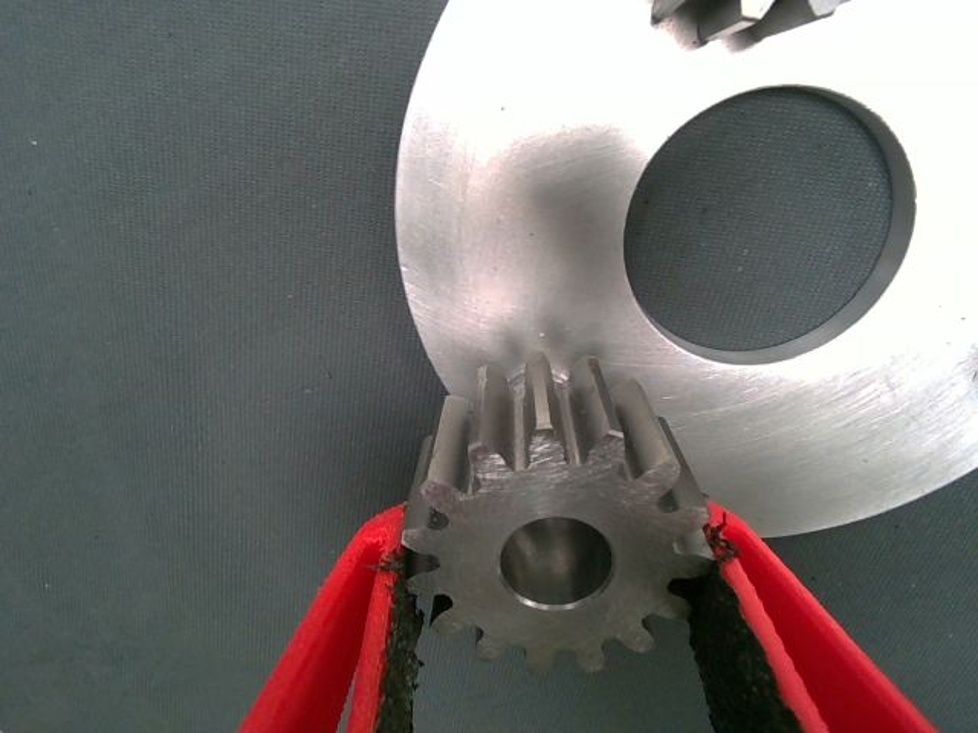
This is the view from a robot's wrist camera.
<question>Estimate the camera's range to the planetary gear located at (x=552, y=532). [cm] Number only.</question>
<answer>8.5</answer>
<question>Estimate the camera's range to the disc located at (x=520, y=229). [cm] Number only.</question>
<answer>10.8</answer>
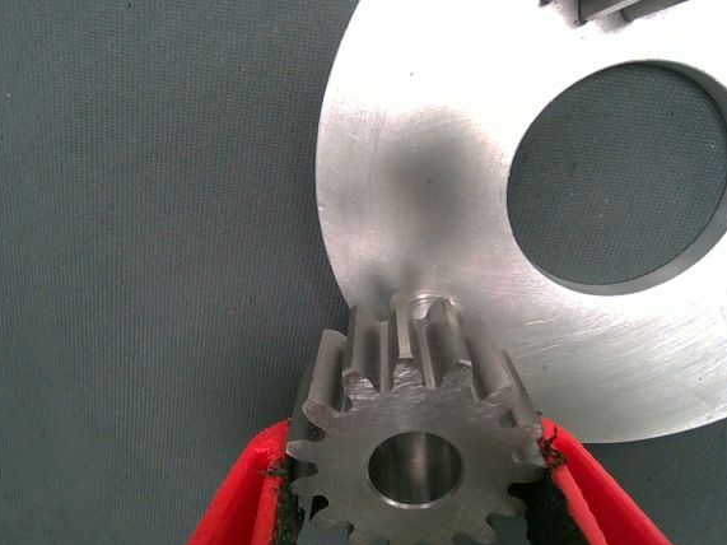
<question>Estimate the camera's range to the shiny carrier disc located at (x=461, y=191). [cm] Number only.</question>
<answer>10.7</answer>
<question>Estimate the camera's range to the steel planetary gear located at (x=410, y=465). [cm] Number only.</question>
<answer>8.5</answer>
